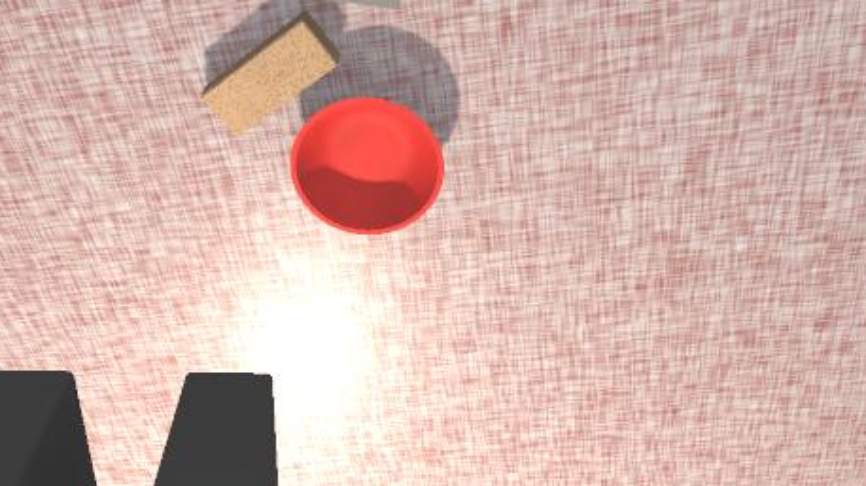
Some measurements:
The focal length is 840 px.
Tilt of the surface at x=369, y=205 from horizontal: 47°
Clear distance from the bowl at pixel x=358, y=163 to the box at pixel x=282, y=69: 13 mm
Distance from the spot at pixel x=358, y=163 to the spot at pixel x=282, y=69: 68 mm
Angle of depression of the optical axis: 57°
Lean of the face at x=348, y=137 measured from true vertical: 89°
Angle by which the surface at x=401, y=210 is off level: 57°
